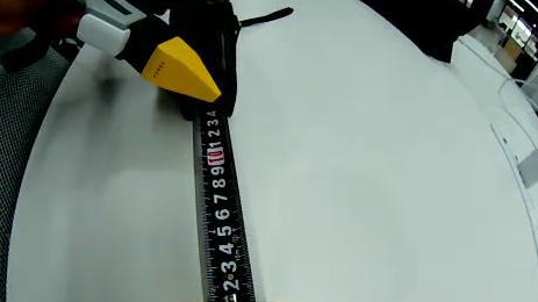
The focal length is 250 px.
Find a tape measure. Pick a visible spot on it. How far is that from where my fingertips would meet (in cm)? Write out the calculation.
Where the fingertips would meet: pixel (242, 298), depth ≈ 12.5 cm
Tape measure: pixel (224, 251), depth ≈ 11.7 cm
Ahead = object depth − fingertip depth = 11.7 − 12.5 = -0.8 cm
Right of the fingertips ≈ -0.9 cm
Down from the fingertips ≈ -3.0 cm
Straight-line distance = √(ahead² + right² + down²) = √((-0.8)² + (-0.9)² + (-3.0)²) = 3.2 cm
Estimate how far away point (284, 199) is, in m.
0.153
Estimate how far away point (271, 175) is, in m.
0.161
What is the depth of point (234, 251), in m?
0.117
